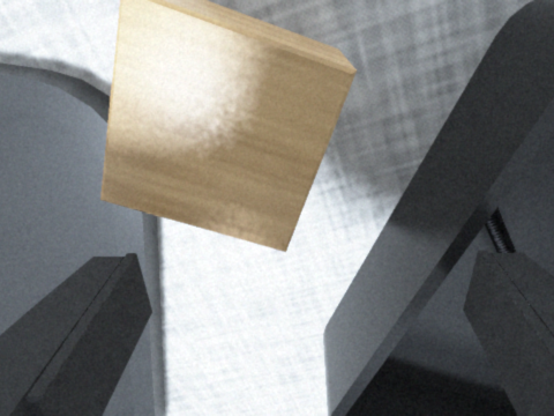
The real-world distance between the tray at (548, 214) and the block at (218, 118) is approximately 9.9 centimeters.
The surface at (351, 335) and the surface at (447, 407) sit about 6.0 centimeters from each other.
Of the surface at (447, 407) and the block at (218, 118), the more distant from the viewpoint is the surface at (447, 407).
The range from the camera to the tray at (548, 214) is 10.5 centimeters.
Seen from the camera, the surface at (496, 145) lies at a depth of 7.3 centimeters.
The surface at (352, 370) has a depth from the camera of 10.2 centimeters.
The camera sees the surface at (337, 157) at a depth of 10.5 centimeters.
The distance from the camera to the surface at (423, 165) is 10.2 centimeters.
